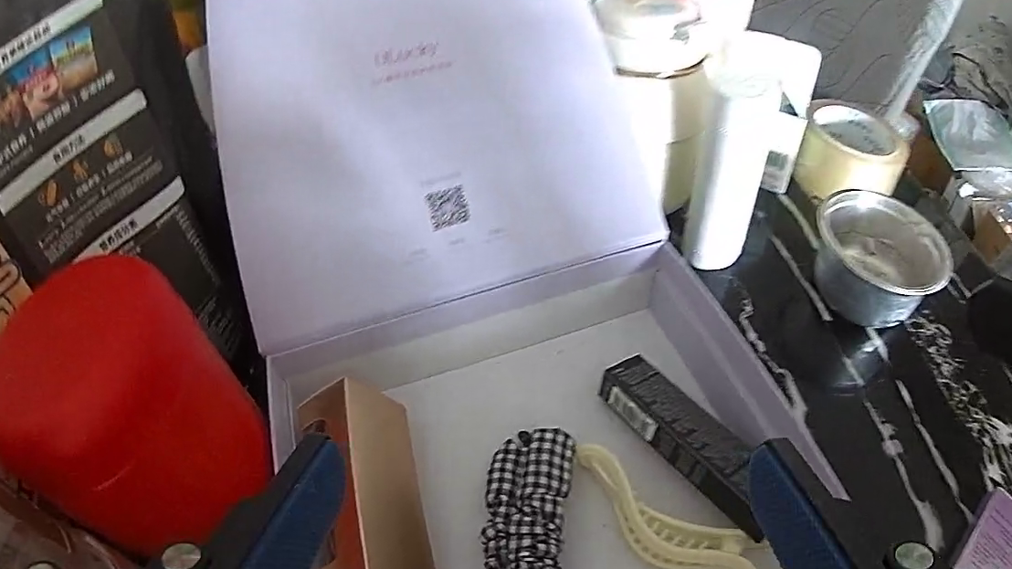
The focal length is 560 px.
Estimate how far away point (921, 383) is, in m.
0.30
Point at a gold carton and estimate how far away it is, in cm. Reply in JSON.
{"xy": [375, 499], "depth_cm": 21.3}
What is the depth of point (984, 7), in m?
1.40
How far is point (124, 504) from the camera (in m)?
0.14
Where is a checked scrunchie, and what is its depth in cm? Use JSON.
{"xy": [527, 531], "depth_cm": 22.0}
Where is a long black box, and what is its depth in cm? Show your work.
Position in the image: (678, 439)
Edges: (672, 467), (716, 419)
Size in the image = √((716 - 672)² + (467 - 419)²) = 65 px
Real size ≈ 3.1 cm
Depth = focal length · real size / size in the image = 560 · 3.1 / 65 = 26.7 cm
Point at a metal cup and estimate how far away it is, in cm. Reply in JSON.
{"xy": [882, 256], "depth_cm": 35.3}
